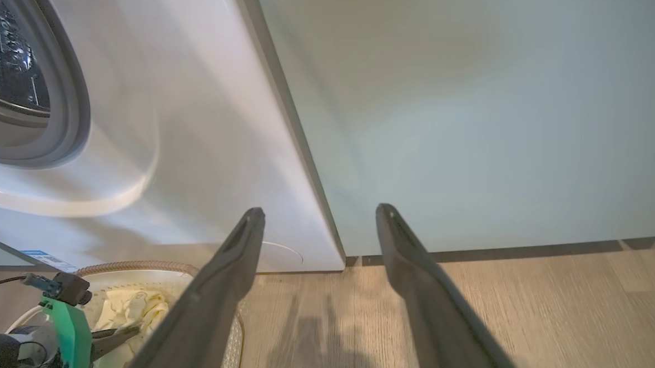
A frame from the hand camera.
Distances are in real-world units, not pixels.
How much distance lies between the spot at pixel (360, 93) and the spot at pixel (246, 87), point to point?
3.1in

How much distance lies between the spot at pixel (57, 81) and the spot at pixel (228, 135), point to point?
5.9in

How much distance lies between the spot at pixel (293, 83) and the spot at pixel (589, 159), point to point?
9.9in

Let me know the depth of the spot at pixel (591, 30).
5.8in

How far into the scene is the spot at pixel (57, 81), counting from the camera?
8.2in

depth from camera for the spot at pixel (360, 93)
7.3in

